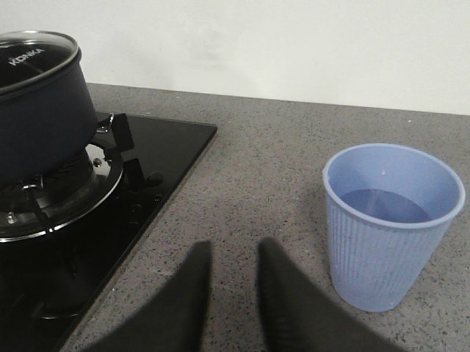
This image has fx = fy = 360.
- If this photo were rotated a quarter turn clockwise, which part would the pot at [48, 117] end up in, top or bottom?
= top
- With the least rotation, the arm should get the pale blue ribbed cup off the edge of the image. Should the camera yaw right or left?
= left
